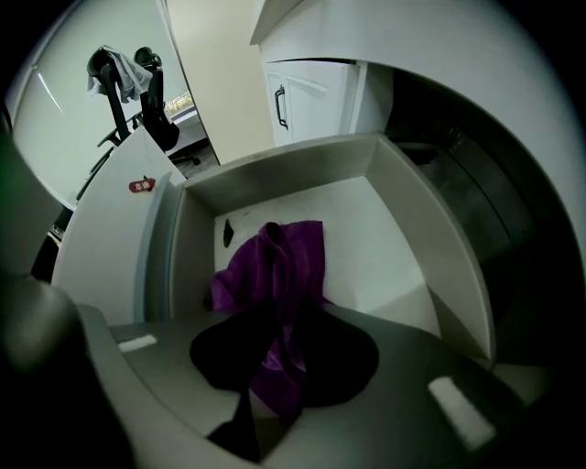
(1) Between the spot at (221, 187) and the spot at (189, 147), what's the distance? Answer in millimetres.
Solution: About 1900 mm.
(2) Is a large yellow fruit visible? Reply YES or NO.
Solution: NO.
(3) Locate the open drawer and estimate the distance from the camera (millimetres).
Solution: (393, 201), 120 mm
